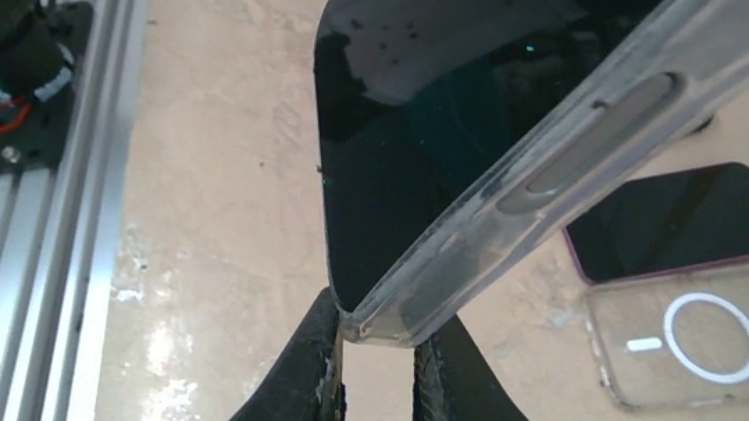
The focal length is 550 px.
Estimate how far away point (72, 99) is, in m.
0.490
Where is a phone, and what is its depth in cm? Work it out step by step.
Position in the image: (708, 217)
Edge pixels: (669, 174), (686, 269)
Apparent size = √((686 − 669)² + (269 − 174)²) = 97 px
True size ≈ 7.0 cm
Distance = focal length × true size / apparent size = 550 × 7.0 / 97 = 39.7 cm
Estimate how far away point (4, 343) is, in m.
0.369
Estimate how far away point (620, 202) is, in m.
0.390
